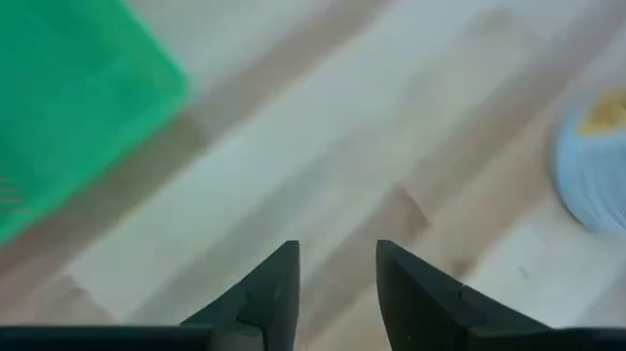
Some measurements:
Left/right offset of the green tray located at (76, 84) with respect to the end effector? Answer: left 14.3 cm
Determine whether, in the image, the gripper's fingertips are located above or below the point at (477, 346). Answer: above
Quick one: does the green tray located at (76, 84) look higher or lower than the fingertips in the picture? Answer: higher
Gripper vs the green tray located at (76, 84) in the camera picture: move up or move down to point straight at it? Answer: up
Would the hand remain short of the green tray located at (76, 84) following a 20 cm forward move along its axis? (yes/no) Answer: no
